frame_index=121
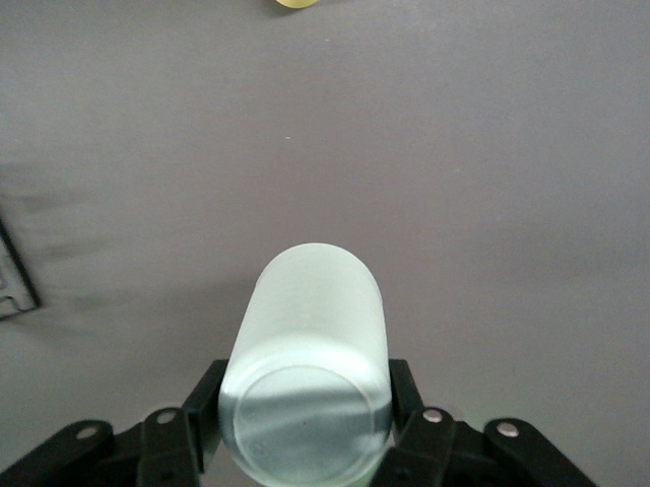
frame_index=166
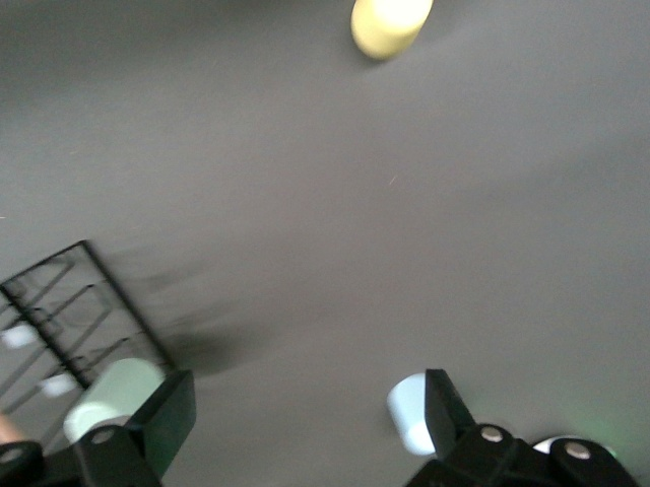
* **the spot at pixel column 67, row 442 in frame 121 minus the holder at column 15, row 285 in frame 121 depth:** -42.5 centimeters
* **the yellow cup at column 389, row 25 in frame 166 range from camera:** 36.3 centimeters
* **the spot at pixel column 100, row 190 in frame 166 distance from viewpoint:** 48.1 centimeters
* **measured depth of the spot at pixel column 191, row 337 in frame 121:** 55.4 centimeters
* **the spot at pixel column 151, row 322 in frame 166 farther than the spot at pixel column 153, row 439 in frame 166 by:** 42.5 centimeters
